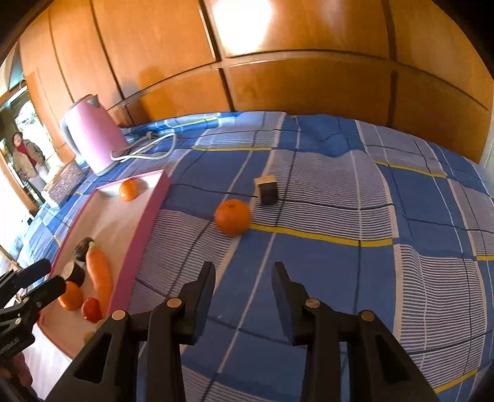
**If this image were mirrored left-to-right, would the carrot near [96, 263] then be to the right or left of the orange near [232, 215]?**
right

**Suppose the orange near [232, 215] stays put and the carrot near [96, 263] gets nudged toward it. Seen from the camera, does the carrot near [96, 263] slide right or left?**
right

